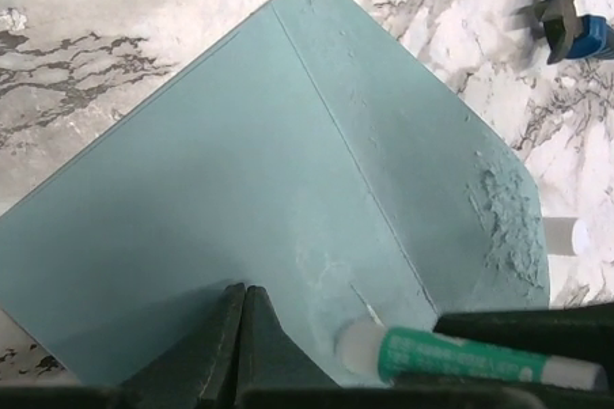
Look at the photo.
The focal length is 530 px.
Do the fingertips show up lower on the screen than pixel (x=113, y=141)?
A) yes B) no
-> A)
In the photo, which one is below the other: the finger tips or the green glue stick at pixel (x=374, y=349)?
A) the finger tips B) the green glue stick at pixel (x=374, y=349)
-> B)
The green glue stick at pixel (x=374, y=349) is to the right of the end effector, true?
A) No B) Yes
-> B)
